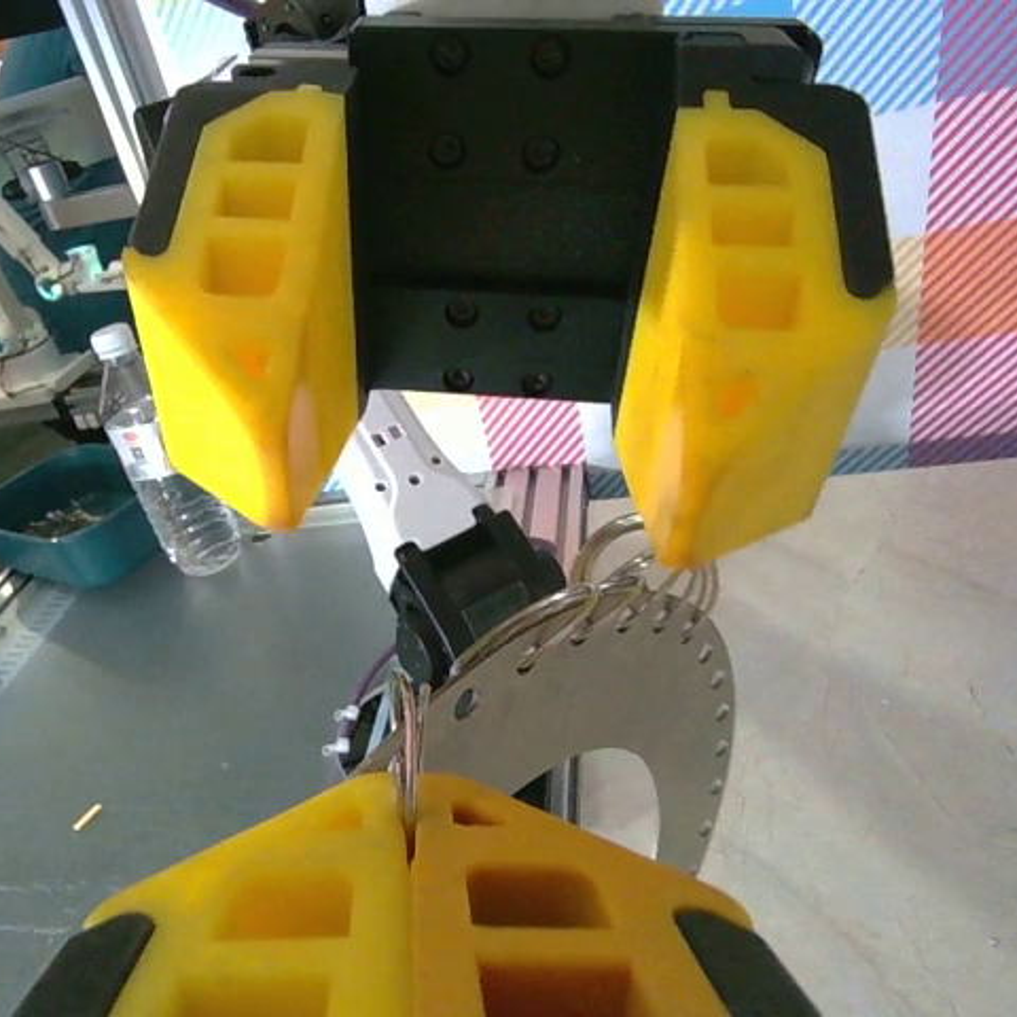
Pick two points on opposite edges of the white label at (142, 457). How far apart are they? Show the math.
True size ~ 4.6 cm
Edges: (131, 425), (150, 477)
Apparent size = sqrt((150 - 131)**2 + (477 - 425)**2) = 55 px
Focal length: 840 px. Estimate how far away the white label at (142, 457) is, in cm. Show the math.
Depth = focal length * true size / apparent size = 840 * 4.6 / 55 = 70.3 cm
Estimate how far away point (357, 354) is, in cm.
15.7
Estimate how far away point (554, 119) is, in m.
0.14
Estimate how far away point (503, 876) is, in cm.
7.2
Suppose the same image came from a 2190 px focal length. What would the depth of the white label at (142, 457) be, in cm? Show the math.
Depth = focal length * true size / apparent size = 2190 * 4.6 / 55 = 183.2 cm
